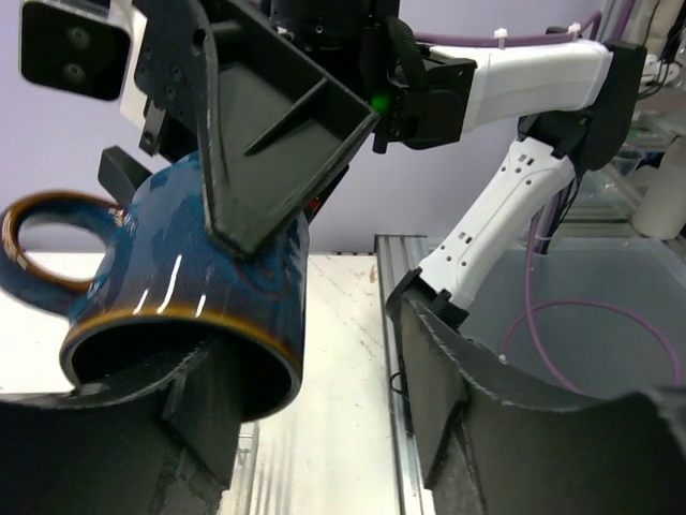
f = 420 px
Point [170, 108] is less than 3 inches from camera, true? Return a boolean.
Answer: False
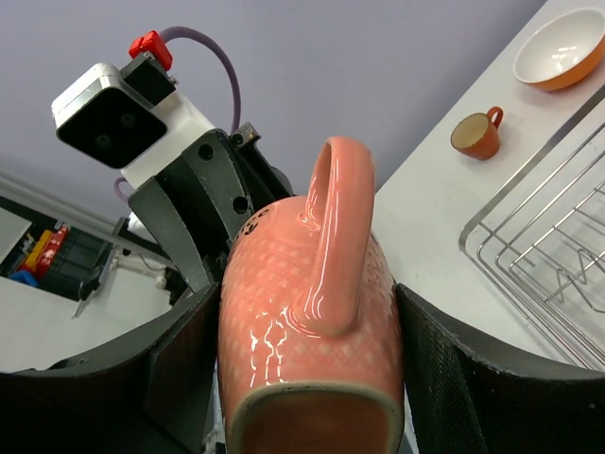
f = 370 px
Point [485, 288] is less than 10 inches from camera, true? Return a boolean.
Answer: False
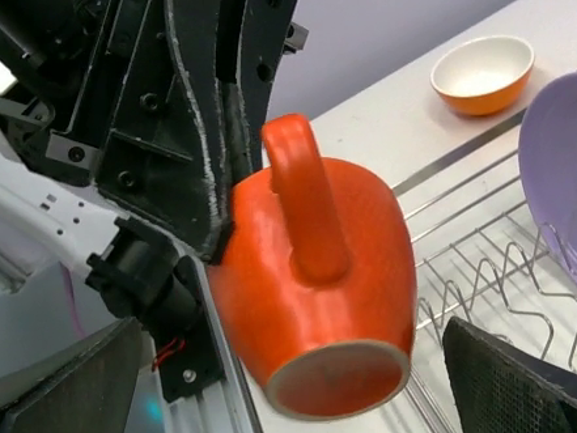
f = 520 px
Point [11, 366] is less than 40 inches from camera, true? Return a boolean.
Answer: True
